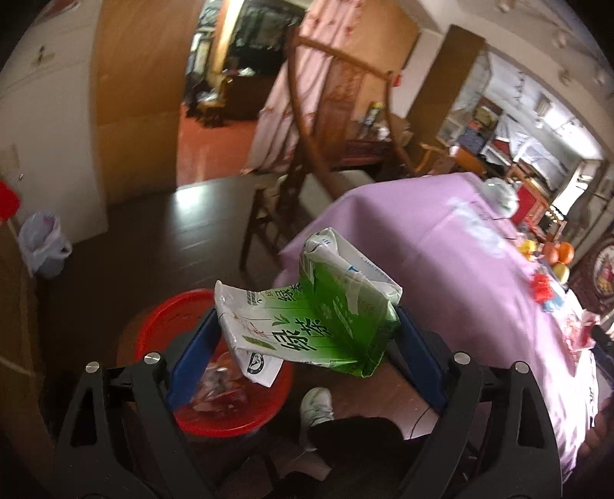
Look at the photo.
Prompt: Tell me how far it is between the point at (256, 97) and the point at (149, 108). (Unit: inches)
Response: about 88.8 inches

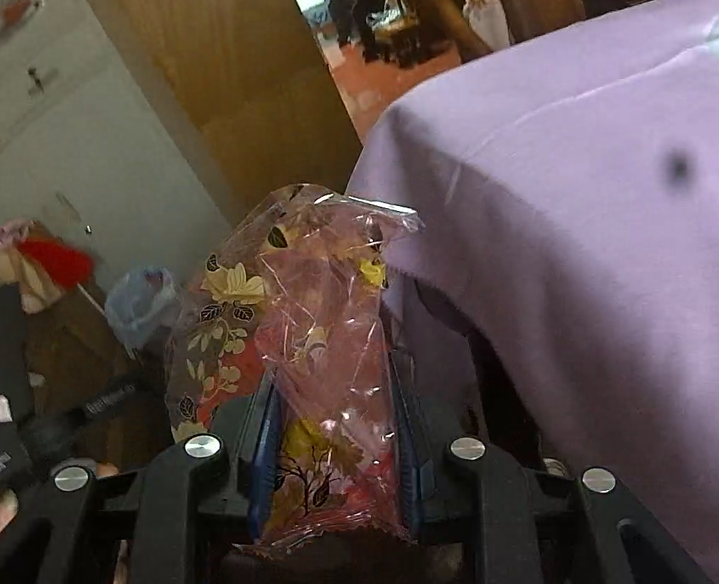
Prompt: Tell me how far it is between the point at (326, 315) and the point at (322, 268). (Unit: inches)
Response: about 0.6 inches

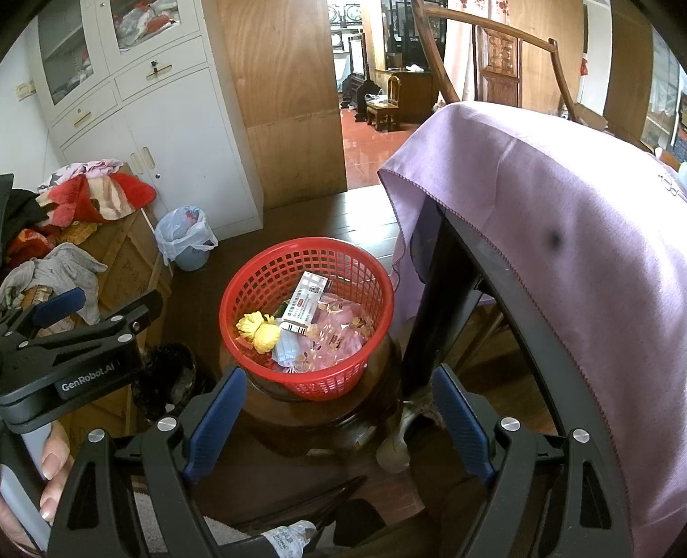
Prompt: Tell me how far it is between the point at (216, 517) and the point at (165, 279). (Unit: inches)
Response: about 38.8 inches

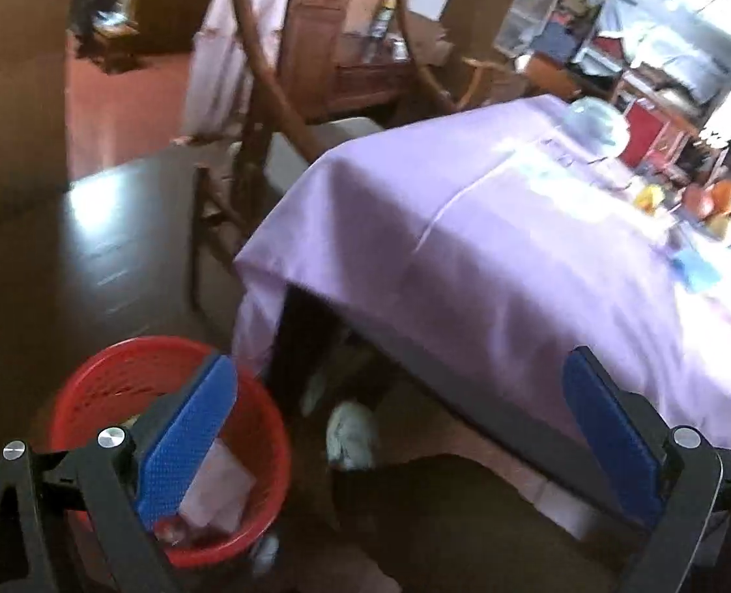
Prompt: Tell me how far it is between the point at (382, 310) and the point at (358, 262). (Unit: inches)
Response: about 1.5 inches

